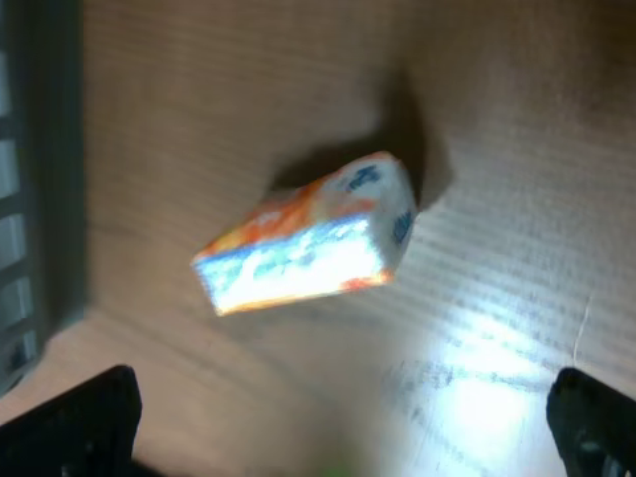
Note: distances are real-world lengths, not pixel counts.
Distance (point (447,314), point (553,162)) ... 8 cm
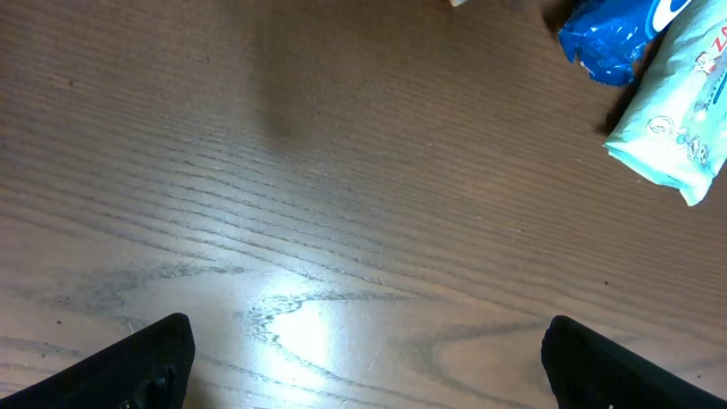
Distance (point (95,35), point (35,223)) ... 10 cm
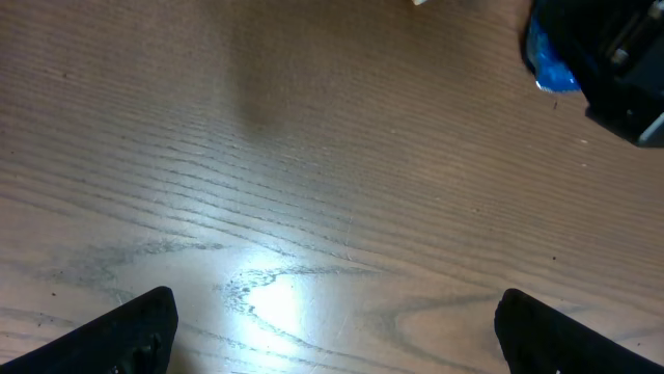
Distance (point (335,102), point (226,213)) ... 10 cm
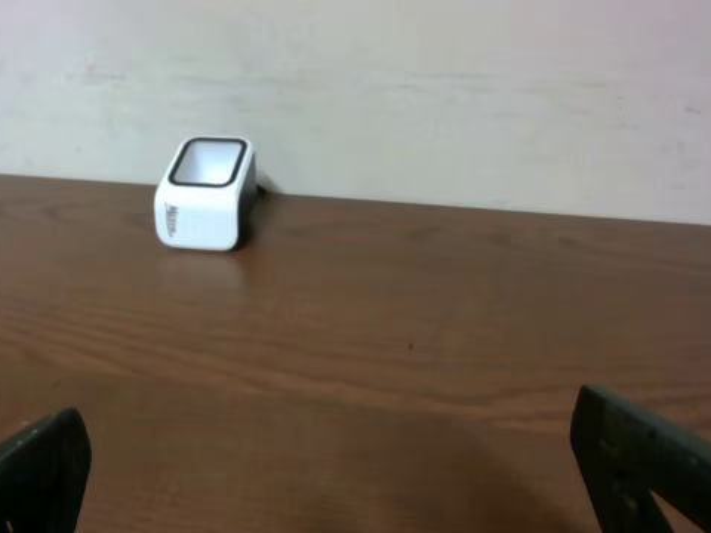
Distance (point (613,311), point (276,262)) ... 31 cm
